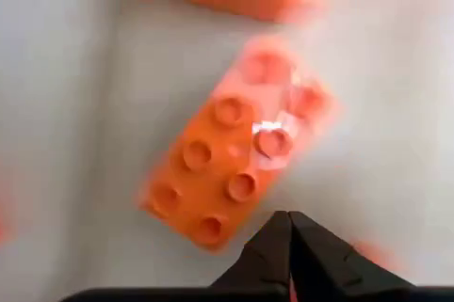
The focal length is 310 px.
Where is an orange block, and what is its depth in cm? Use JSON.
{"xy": [264, 114], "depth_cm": 9.0}
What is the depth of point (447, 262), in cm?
13.6
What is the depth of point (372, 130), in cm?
12.1
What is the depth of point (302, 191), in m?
0.118
